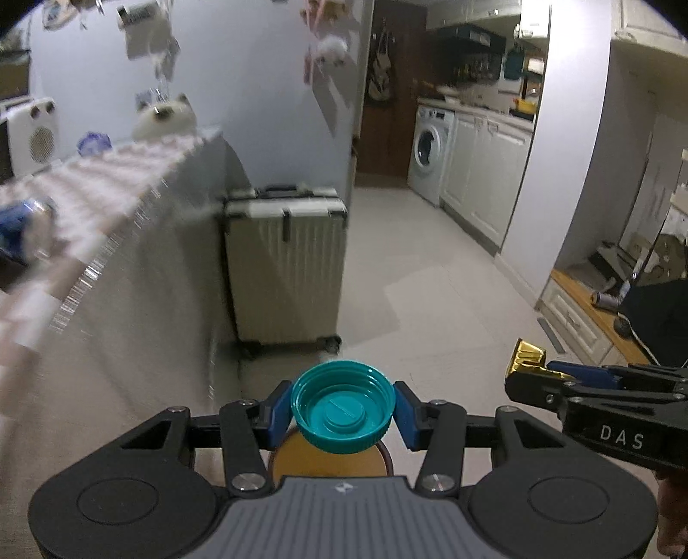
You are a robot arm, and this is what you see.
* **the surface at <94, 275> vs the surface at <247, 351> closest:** The surface at <94, 275>.
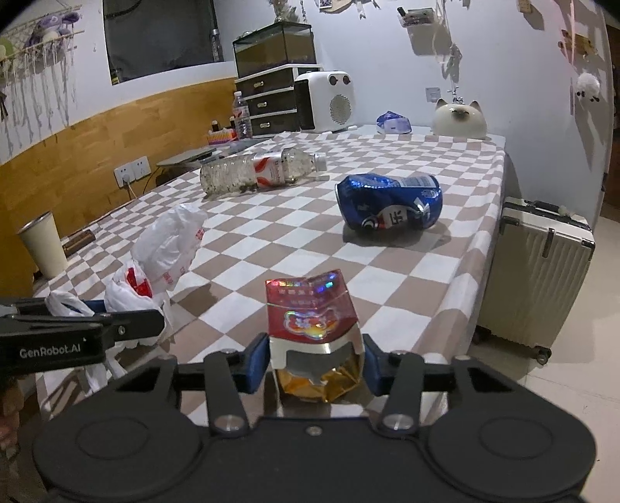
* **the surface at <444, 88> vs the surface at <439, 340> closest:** The surface at <439, 340>.
